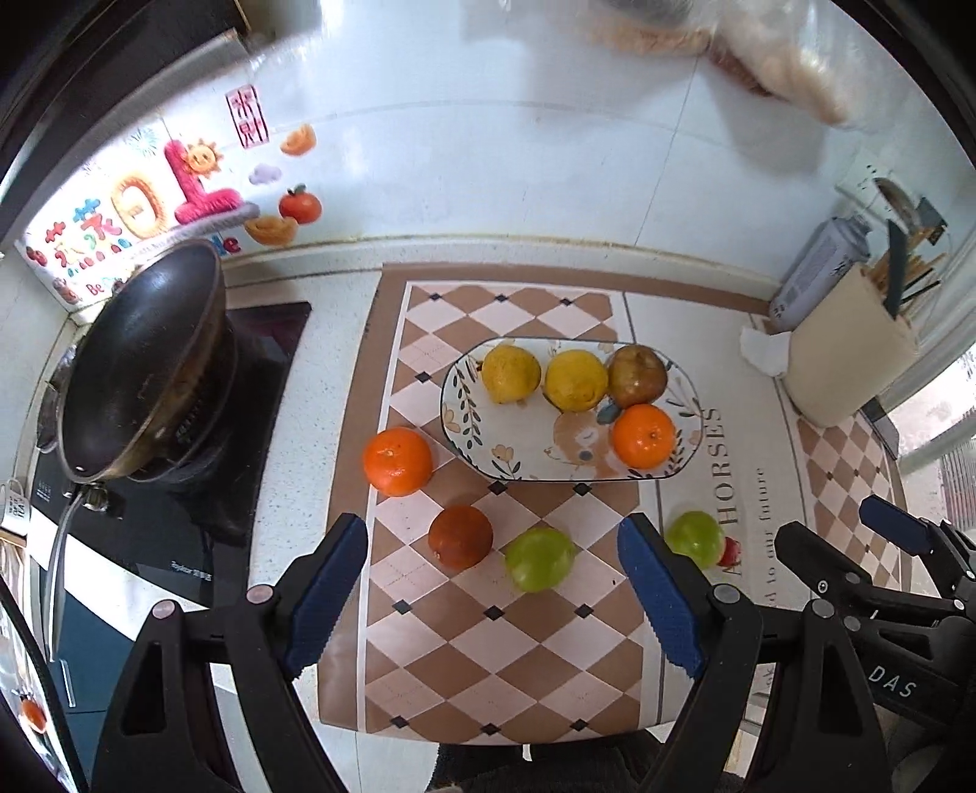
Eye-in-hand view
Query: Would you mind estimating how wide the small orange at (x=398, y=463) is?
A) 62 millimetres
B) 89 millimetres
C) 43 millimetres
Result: A)
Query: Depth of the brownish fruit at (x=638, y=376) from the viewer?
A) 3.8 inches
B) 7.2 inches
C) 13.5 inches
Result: C)
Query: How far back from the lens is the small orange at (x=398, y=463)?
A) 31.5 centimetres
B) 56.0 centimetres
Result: A)
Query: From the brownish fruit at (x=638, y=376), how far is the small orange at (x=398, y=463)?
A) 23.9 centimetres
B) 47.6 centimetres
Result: A)
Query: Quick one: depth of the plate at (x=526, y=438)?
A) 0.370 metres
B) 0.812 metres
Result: A)
